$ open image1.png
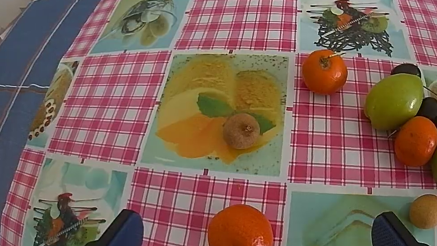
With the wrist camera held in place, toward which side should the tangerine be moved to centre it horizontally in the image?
Left
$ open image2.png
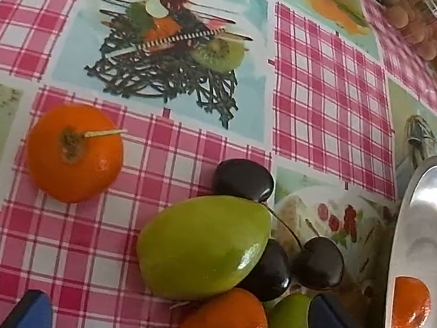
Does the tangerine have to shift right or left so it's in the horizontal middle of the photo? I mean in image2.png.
Right
